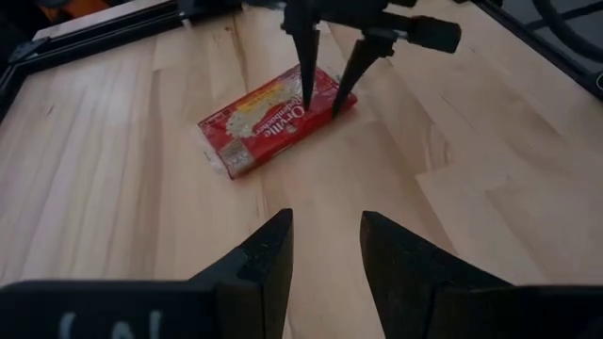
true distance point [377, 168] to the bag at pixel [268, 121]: 0.129 metres
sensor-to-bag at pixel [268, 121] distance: 0.338 metres
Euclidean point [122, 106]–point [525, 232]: 0.503 metres
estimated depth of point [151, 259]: 0.281 metres
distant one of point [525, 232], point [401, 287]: point [525, 232]
